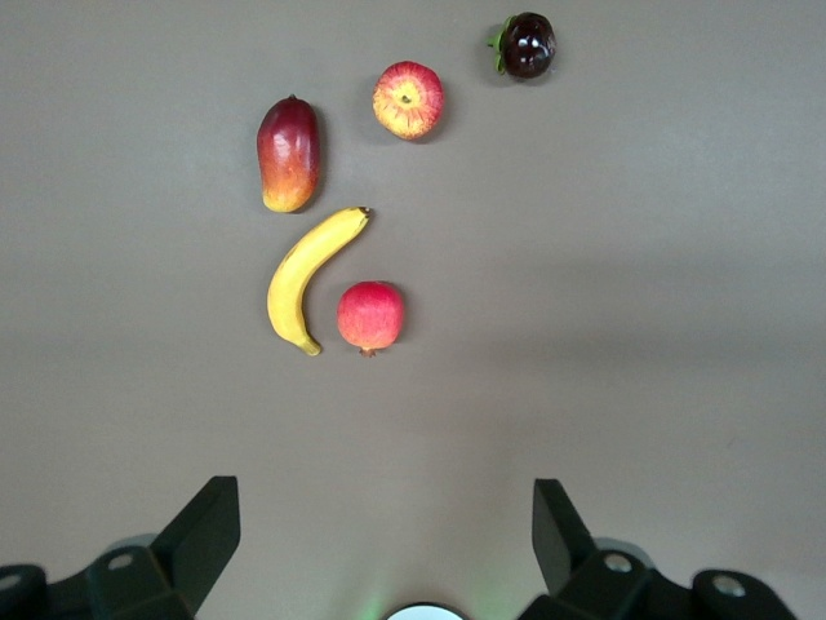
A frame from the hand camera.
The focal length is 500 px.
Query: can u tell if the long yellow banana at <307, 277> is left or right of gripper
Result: Going by the photo, left.
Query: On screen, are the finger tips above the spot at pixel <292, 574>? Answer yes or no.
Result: Yes.
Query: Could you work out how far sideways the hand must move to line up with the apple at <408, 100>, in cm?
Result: 0.1 cm to the right to line up with the apple at <408, 100>.
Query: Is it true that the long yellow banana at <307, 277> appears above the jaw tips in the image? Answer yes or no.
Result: Yes.
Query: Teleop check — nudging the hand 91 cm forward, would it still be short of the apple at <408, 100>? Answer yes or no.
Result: no
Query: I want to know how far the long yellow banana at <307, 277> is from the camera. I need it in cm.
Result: The depth is 58.3 cm.
